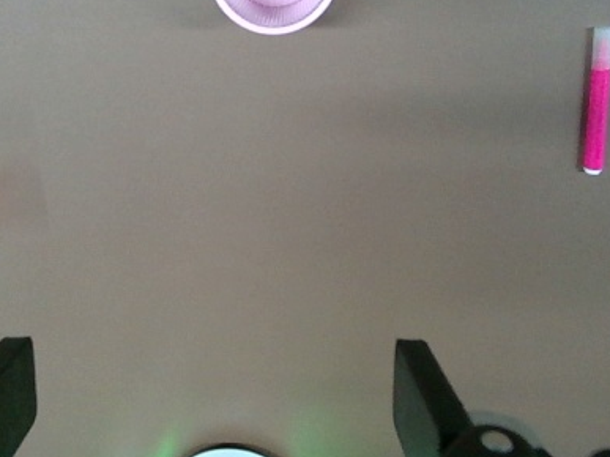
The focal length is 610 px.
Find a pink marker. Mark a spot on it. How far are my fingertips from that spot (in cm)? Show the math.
Where the fingertips would meet: at (215, 377), depth ≈ 16.4 cm
Pink marker: at (601, 78), depth ≈ 51.3 cm
Forward = object depth − fingertip depth = 51.3 − 16.4 = 34.9 cm
Right of the fingertips ≈ 30.4 cm
Down from the fingertips ≈ -12.0 cm
Straight-line distance = √(forward² + right² + down²) = √(34.9² + 30.4² + (-12.0)²) = 47.8 cm
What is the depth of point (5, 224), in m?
0.599
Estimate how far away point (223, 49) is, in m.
0.527
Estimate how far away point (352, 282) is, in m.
0.604
